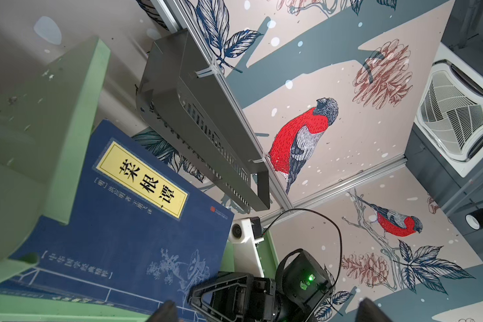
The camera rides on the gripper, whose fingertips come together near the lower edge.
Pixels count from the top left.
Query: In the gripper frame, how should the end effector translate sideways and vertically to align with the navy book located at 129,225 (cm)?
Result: 12.9 centimeters left and 4.2 centimeters down.
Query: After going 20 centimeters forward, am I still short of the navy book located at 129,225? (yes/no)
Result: no
